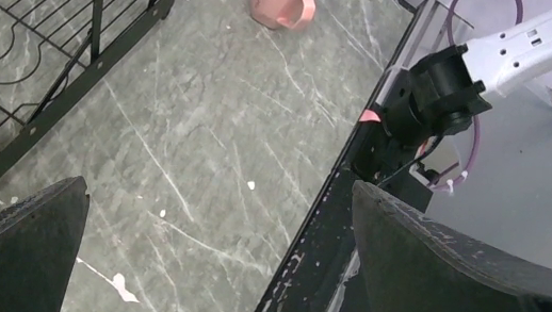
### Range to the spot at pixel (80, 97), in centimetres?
46.3

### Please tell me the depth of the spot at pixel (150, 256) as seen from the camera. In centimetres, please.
45.1

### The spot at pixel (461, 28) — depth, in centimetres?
79.2

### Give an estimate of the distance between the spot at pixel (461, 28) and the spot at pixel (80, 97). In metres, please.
0.631

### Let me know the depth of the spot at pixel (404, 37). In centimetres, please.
72.8

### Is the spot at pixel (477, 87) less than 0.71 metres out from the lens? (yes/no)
Yes

